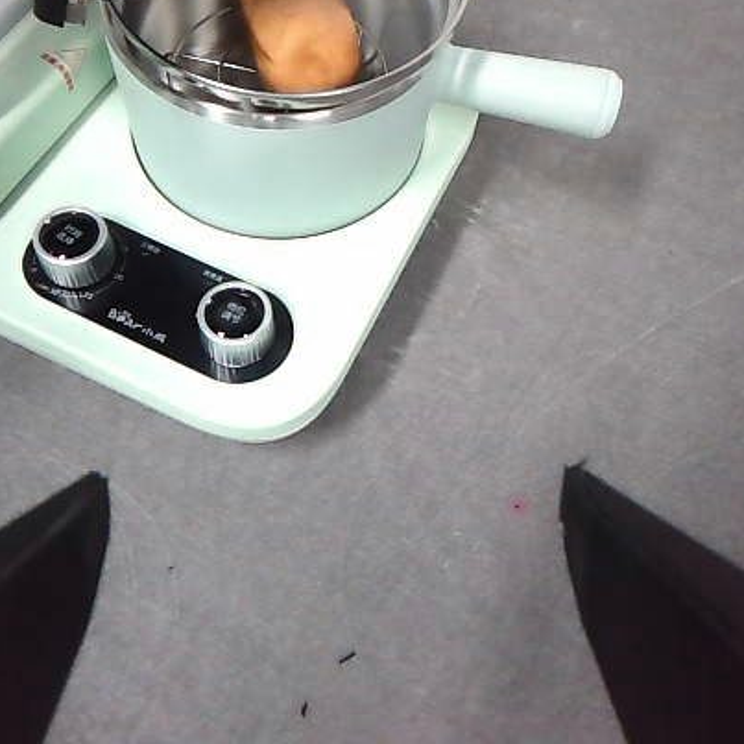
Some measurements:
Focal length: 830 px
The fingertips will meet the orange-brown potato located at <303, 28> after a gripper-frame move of 0.013m to the left, 0.050m up and 0.275m forward.
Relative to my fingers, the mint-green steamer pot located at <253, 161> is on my left.
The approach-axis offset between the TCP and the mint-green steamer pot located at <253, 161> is 0.246m.
